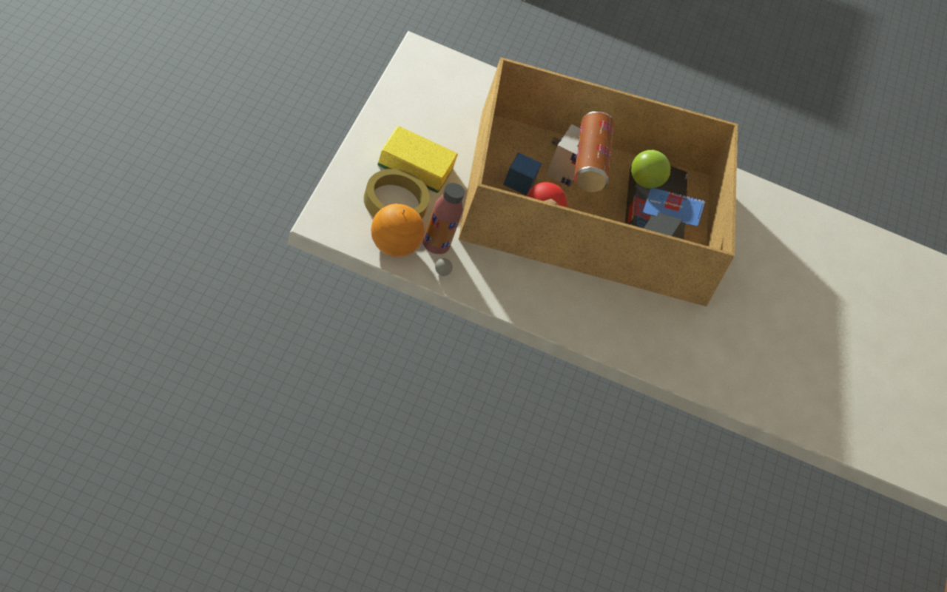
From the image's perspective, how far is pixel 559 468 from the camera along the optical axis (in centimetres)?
322.9

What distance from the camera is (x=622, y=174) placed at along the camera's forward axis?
2.690 m

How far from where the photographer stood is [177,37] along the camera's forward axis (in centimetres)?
375.4

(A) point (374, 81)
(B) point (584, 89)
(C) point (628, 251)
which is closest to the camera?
(C) point (628, 251)

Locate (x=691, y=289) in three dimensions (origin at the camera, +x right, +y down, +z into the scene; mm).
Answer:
(335, -10, 2523)

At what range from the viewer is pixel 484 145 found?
2.478 m

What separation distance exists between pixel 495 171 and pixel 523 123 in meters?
0.134

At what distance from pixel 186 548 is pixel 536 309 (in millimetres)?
867

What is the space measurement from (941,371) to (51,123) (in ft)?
6.315

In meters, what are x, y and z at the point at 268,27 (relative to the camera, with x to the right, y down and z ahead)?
(-0.480, -0.631, 3.855)

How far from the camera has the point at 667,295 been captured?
8.329 feet

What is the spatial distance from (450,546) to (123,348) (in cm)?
73.4

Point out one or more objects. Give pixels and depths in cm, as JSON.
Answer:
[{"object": "sponge", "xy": [418, 157], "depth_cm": 254.9}, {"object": "cube", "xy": [522, 174], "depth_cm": 257.2}]

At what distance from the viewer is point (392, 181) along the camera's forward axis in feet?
8.334

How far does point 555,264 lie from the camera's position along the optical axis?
2519mm

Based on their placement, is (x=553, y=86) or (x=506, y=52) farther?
(x=506, y=52)

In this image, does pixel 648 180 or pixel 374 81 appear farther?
pixel 374 81

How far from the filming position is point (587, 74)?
4.035 m
